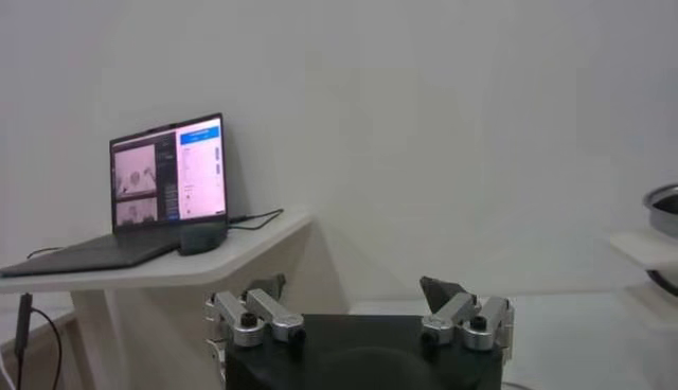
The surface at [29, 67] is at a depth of 985 mm.
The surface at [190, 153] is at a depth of 820 mm.
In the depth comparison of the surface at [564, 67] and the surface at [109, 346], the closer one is the surface at [564, 67].
